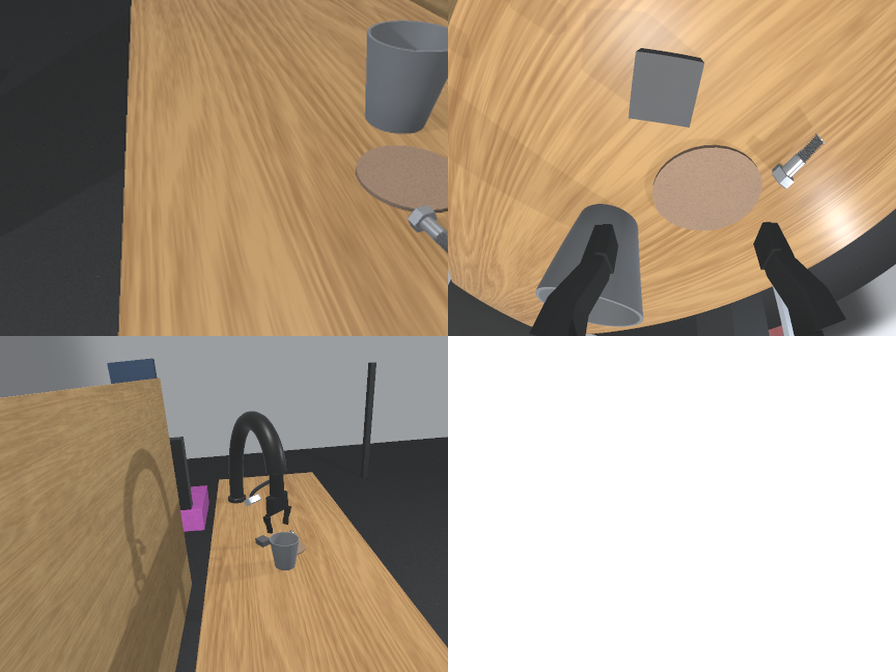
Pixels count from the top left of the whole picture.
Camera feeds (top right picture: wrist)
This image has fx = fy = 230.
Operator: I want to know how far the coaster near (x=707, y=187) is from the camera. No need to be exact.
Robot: 7 inches
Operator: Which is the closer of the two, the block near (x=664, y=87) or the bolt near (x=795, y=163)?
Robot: the block
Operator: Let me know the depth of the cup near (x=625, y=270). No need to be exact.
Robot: 6 inches
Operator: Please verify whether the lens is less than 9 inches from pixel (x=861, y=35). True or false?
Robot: true
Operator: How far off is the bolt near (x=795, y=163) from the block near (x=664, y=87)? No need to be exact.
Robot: 5 inches
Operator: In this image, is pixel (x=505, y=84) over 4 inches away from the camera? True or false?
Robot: true
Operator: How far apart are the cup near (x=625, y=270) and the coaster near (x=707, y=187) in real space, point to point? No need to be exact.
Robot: 4 inches
